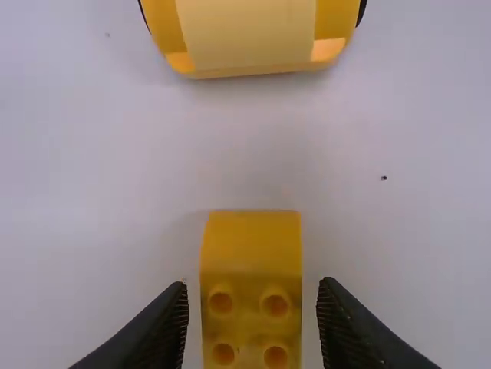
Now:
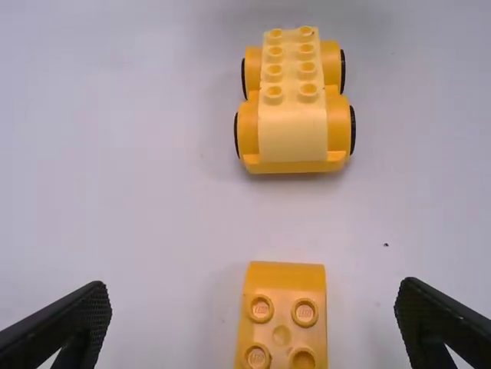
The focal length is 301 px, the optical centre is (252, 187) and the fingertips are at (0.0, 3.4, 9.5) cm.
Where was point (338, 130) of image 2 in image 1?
[335, 4]
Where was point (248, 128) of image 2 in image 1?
[162, 6]
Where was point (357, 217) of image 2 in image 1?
[350, 136]
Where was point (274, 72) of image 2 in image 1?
out of view
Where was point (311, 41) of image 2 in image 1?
out of view
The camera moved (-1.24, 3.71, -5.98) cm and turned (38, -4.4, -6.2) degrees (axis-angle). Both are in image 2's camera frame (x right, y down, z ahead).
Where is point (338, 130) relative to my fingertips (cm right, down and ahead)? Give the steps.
Same point in image 1: (335, 4)
Lens distortion: small
With the camera's turn undone = (335, 4) rotated by (-38, 4.4, 6.2) degrees = (355, 230)
Disparity in y = 230 - 130 = 100 px
Pixels from centre = 230 - 187 = 43 px
Depth = (focal length * move down - pixels from centre * move ahead) / disparity = (301 * 3.71 - 43 * (-5.98)) / 100 = (1116.71 - (-257.14)) / 100 = 1373.85 / 100 = 13.7 cm
Right of the camera = (x - centre x) * depth / focal length = (338 - 252) * 13.7 / 301 = 3.9 cm
Down from the camera = (y - centre y) * depth / focal length = (130 - 187) * 13.7 / 301 = -2.6 cm
Offset = (right, down, depth) - fingertips = (3.9, -2.6, 13.7) - (0.0, 3.4, 9.5) = (3.9, -6.0, 4.2) cm
Is that point where the fingertips would close? no
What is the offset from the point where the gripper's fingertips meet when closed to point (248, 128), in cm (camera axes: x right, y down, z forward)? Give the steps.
Same point in image 1: (162, 6)
Lens distortion: small
With the camera's turn undone = (162, 6) rotated by (-38, 4.4, 6.2) degrees = (205, 219)
Disparity in y = 219 - 128 = 91 px
Pixels from centre = 219 - 187 = 32 px
Depth = (focal length * move down - pixels from centre * move ahead) / disparity = (301 * 3.71 - 32 * (-5.98)) / 91 = (1116.71 - (-191.36)) / 91 = 1308.07 / 91 = 14.4 cm
Right of the camera = (x - centre x) * depth / focal length = (248 - 252) * 14.4 / 301 = -0.2 cm
Down from the camera = (y - centre y) * depth / focal length = (128 - 187) * 14.4 / 301 = -2.8 cm
Offset = (right, down, depth) - fingertips = (-0.2, -2.8, 14.4) - (0.0, 3.4, 9.5) = (-0.2, -6.2, 4.9) cm
Is that point where the fingertips would close? no
